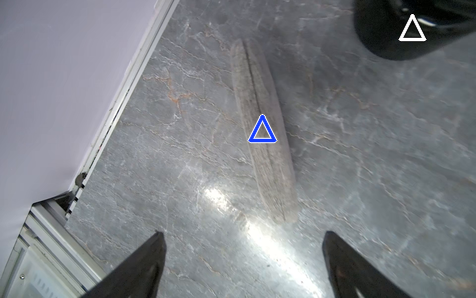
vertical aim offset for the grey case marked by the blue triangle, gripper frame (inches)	up 1.6
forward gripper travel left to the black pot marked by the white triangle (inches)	3.1
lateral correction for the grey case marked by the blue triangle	right
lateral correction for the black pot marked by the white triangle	right
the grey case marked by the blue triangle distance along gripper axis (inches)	2.5
